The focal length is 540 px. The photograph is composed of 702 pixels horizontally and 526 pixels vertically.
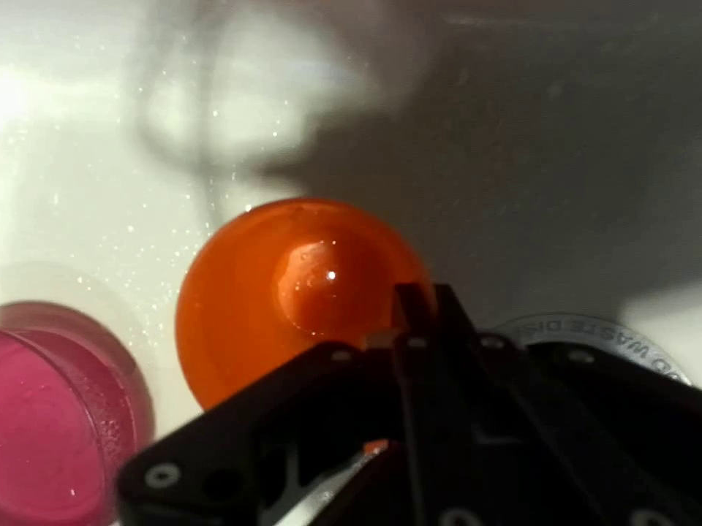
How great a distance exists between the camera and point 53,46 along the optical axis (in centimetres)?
24.0

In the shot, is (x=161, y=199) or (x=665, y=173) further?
(x=161, y=199)

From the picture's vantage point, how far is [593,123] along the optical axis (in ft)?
0.72

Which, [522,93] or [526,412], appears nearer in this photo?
[526,412]

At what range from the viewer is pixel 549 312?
230mm

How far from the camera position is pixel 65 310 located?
0.25 metres

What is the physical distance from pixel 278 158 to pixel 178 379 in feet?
0.38

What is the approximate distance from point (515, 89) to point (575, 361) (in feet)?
0.46

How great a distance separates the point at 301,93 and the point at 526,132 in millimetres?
95

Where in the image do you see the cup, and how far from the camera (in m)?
(238,300), 0.193 m

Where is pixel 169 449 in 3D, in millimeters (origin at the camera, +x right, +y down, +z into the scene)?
(-31, 32, 89)

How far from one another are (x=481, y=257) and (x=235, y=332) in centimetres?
10.9

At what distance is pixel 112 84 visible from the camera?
24.0cm

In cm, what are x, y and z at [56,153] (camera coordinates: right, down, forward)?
(-13.9, -5.2, 24.6)

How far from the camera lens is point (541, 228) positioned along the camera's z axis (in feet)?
0.74

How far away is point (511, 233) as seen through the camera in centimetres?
22.9

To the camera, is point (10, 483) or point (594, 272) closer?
point (594, 272)

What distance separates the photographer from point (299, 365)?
0.381 ft
